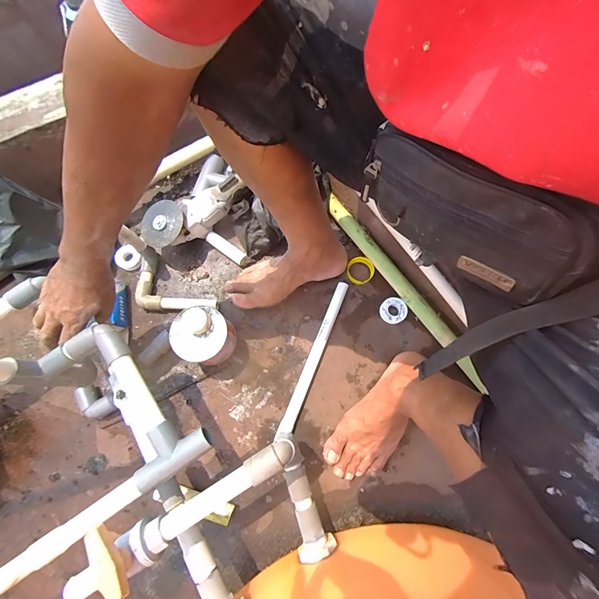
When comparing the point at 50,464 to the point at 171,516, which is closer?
the point at 171,516

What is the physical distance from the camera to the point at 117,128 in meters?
0.290

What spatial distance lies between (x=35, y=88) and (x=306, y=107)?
0.593 m

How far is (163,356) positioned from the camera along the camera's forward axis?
609 millimetres

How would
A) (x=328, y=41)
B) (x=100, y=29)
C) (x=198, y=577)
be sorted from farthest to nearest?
(x=198, y=577) → (x=328, y=41) → (x=100, y=29)

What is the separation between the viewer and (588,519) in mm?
171

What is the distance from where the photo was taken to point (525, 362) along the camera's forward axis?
245 mm

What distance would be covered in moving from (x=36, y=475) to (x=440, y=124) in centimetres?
79.8

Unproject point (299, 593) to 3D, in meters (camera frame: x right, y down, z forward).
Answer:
(0.000, 0.358, 0.379)

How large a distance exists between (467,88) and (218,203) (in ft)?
1.714

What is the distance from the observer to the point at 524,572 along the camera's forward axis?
0.683 feet

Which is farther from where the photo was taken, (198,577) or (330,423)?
(330,423)

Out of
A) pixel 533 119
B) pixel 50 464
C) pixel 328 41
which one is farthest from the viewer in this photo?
pixel 50 464

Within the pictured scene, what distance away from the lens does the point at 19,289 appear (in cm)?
47.9

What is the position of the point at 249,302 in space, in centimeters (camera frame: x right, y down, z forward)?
(-9.6, 0.6, 60.2)

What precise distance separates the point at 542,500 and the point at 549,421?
50mm

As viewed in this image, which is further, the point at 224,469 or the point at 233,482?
the point at 224,469

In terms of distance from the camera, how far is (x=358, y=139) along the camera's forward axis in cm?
33.9

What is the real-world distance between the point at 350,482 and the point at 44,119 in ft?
2.822

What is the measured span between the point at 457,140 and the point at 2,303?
0.635 m

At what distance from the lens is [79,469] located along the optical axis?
56.9cm

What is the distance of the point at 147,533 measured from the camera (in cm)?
37.4

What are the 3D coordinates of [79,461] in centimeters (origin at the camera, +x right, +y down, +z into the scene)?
(-40.4, 29.9, 57.3)
